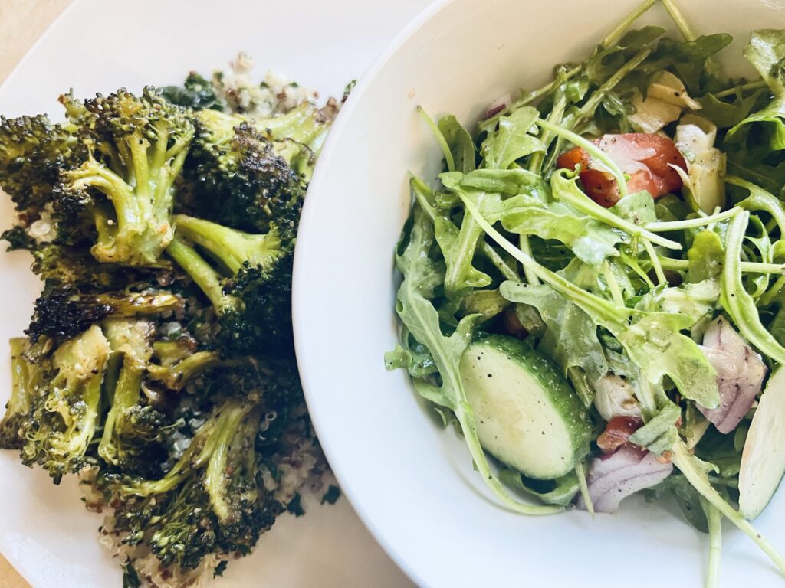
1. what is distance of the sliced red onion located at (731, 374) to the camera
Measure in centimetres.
23.6
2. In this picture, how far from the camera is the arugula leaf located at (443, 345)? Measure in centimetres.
23.9
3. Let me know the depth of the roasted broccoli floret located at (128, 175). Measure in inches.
10.2
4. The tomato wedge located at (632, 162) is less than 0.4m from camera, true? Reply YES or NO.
YES
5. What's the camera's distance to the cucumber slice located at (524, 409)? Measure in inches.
9.6
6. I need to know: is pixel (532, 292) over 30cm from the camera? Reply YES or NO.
NO
